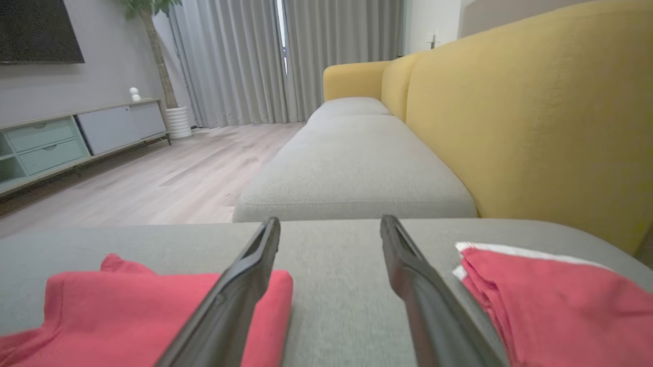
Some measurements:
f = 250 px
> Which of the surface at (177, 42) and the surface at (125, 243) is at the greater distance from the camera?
Farther: the surface at (177, 42)
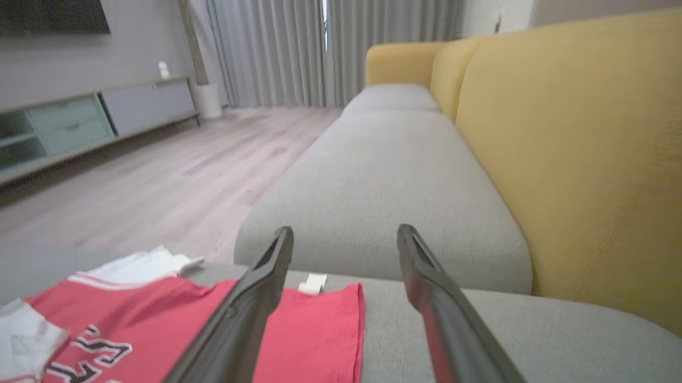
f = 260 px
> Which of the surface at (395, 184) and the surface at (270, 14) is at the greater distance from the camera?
Farther: the surface at (270, 14)
